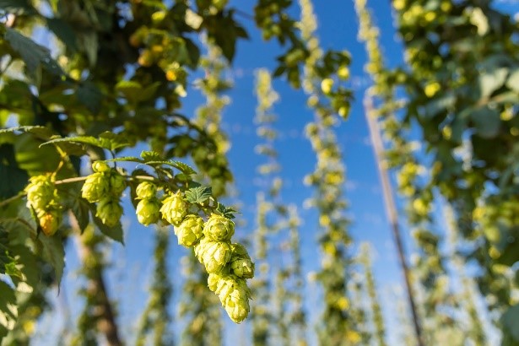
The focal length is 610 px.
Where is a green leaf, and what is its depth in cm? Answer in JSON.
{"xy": [100, 142], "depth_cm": 52.6}
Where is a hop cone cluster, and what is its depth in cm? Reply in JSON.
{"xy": [105, 191], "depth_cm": 52.3}
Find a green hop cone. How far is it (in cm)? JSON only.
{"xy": [234, 297], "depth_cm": 42.9}
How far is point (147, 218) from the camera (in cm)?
50.6
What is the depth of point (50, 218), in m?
0.53
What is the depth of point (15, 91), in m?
0.70
